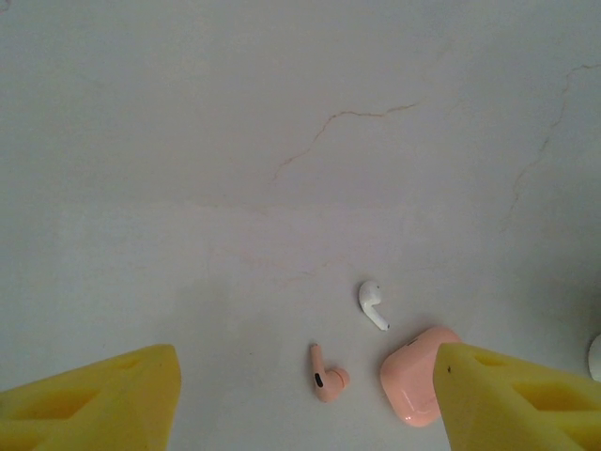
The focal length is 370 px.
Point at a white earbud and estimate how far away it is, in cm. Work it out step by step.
Position in the image: (370, 295)
Edge pixels: (366, 282), (377, 326)
Size in pixels = sqrt((377 - 366)**2 + (326 - 282)**2) = 45 px
Actual size ~ 2.9 cm
Distance from the camera = focal length * actual size / size in pixels = 370 * 2.9 / 45 = 23.8 cm
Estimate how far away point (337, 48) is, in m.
0.271
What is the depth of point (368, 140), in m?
0.263
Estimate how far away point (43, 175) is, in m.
0.206
